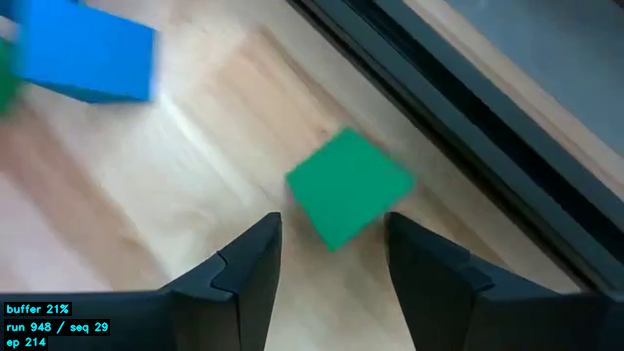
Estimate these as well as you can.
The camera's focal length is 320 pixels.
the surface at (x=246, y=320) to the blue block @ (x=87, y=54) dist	0.11m.
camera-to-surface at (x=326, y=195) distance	0.10m.
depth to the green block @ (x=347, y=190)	0.10m.
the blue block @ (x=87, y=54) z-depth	0.11m.
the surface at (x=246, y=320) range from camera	0.06m.
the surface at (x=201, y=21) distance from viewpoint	0.13m.
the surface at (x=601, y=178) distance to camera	0.10m.
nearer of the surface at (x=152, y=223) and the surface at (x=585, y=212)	The surface at (x=585, y=212).
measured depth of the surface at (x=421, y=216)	0.11m.
